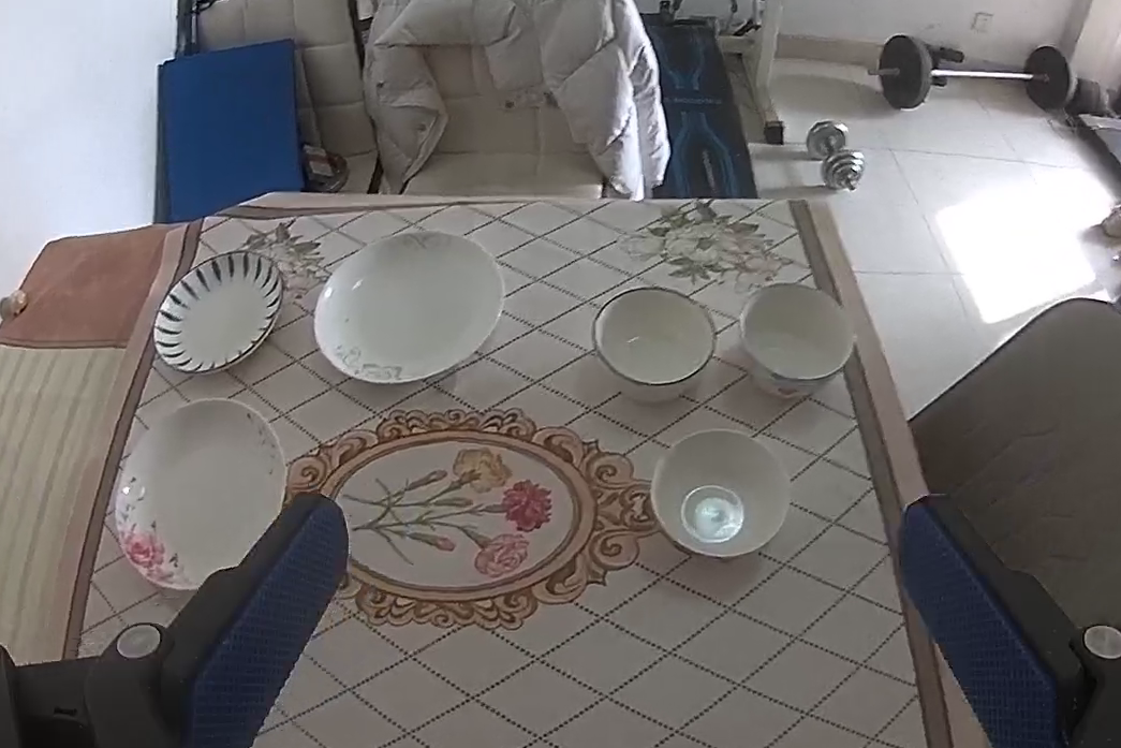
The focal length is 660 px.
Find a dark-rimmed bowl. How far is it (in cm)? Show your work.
Pixel: (653, 342)
Opposite edges: (613, 297), (694, 378)
Size in the image = √((694 - 613)² + (378 - 297)²) = 115 px
Real size ≈ 11.2 cm
Depth = focal length · real size / size in the image = 660 · 11.2 / 115 = 64.3 cm
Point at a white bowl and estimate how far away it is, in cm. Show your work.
Pixel: (794, 339)
Opposite edges: (739, 338), (852, 338)
Size in the image = 852 - 739 = 113 px
Real size ≈ 11.3 cm
Depth = focal length · real size / size in the image = 660 · 11.3 / 113 = 66.0 cm
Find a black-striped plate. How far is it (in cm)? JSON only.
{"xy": [219, 311], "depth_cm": 70.1}
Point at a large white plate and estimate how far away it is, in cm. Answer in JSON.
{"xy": [411, 308], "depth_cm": 70.9}
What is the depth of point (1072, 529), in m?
0.546
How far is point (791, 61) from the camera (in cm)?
249.6
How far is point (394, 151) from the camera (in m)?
1.319
